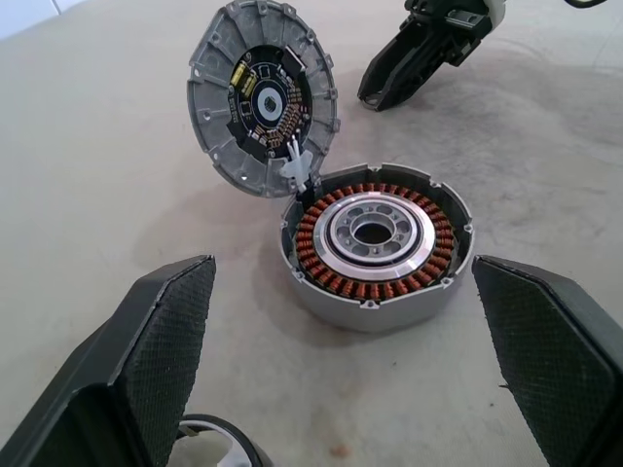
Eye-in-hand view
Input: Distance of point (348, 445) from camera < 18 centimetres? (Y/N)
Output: Y
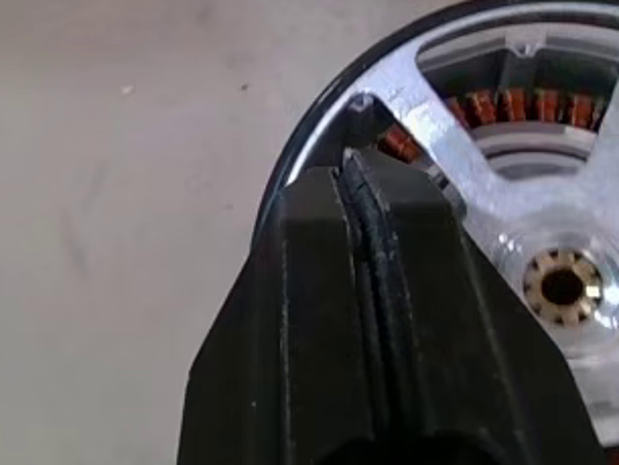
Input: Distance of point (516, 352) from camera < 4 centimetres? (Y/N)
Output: N
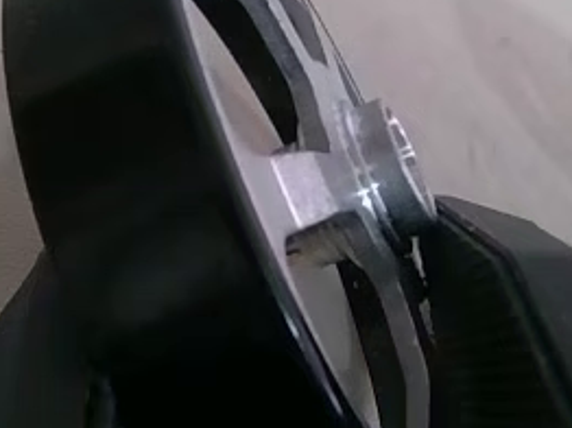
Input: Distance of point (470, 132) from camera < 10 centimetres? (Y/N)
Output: N
